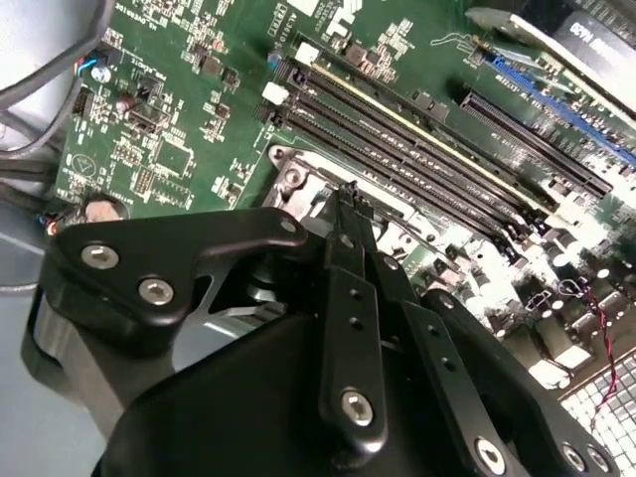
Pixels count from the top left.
Estimate how far from the lens the spot at <359, 382> is. [millimeters] No need to be exact. Number only.

68

Say how far the spot at <359, 382> is from the spot at <41, 97>. [millimeters] No need to be exact. Number only.

222

I'd like to know the distance between the spot at <556, 201> and the spot at <498, 107>. [millimeters] No need to be exact. Number only.

60

Which is the more faraway one, the spot at <259, 368> or the spot at <498, 107>?

spot at <498, 107>

What's the camera depth reading for the spot at <530, 141>? [millimeters] No need to be exact. Number only.

176

How much distance separates the camera from the spot at <446, 163>? [millimeters] No need to be exact. Number only.

191

Could you tell me how far apart the spot at <530, 141> and the spot at <446, 163> really are? [millimeters] No need to be exact. Number only.

37

